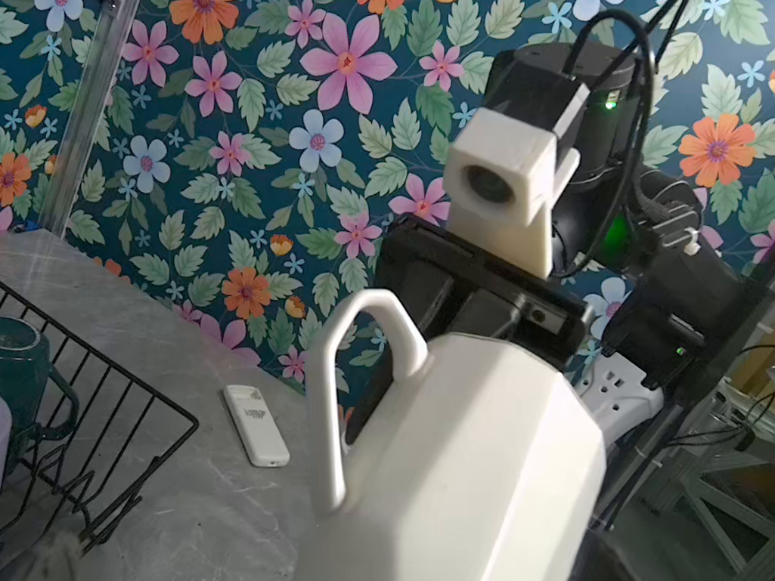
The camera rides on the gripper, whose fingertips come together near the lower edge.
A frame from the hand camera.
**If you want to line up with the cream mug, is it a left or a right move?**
right

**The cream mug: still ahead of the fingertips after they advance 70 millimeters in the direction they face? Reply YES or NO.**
NO

